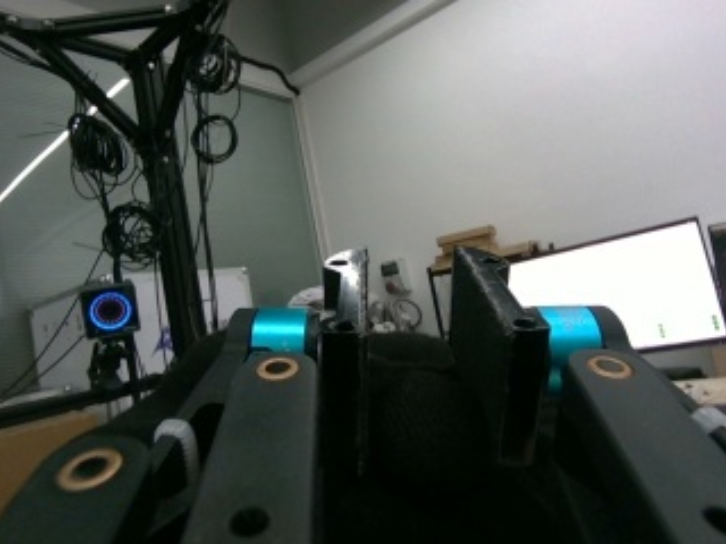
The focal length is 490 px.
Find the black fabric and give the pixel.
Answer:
(414,409)

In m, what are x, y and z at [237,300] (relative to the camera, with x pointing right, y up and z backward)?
(-0.599, -0.134, -2.348)

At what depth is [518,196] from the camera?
300.7cm

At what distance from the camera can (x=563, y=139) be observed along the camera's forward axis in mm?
2844

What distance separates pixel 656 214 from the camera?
2581 millimetres

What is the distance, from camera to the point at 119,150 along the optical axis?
141.4 cm

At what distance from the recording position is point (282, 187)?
12.403ft

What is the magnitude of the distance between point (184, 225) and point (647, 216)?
2.349 meters

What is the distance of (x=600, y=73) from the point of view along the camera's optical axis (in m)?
2.728

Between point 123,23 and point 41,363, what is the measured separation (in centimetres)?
170.9

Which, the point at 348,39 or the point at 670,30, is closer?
the point at 670,30

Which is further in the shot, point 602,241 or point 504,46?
point 504,46

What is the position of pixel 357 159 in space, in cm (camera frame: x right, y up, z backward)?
(-4.4, 84.9, -372.9)

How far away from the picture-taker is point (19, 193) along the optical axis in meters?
2.527

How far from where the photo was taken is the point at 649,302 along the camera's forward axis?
4.756 feet

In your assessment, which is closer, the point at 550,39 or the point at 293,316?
the point at 293,316

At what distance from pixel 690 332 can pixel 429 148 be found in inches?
88.53

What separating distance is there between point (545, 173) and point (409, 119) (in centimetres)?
105.2
